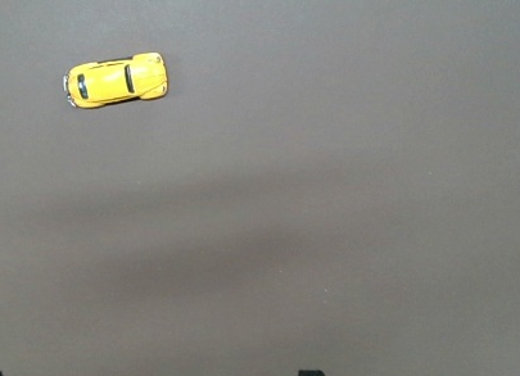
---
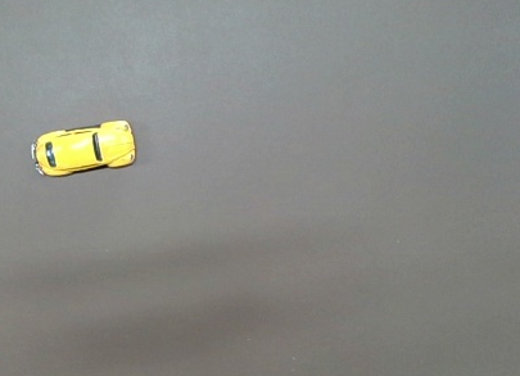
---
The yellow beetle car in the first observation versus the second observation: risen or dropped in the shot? risen
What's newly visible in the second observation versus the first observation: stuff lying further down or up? up
